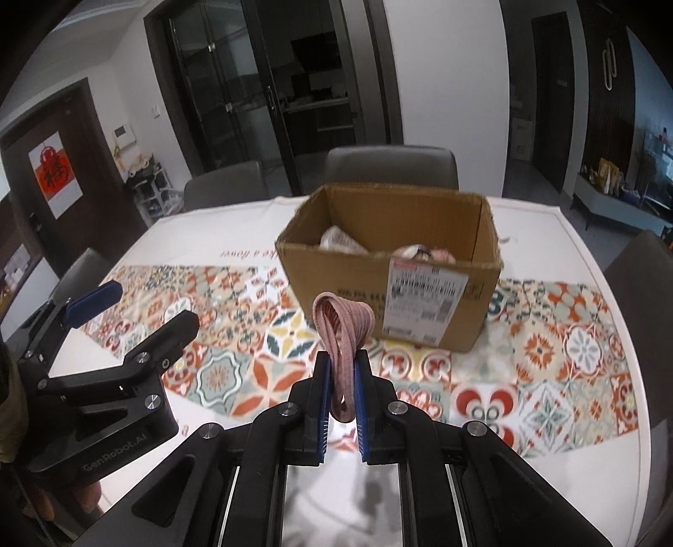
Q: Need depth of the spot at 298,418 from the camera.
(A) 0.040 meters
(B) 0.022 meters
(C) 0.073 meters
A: C
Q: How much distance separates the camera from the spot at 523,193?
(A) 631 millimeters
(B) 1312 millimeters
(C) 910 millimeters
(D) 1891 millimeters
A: D
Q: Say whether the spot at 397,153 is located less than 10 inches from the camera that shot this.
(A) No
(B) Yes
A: A
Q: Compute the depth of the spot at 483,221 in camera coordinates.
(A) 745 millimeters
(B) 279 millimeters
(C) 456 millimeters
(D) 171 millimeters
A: B
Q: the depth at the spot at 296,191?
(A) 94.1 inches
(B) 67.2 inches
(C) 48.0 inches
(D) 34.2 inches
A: B
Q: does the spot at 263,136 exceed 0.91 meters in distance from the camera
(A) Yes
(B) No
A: A
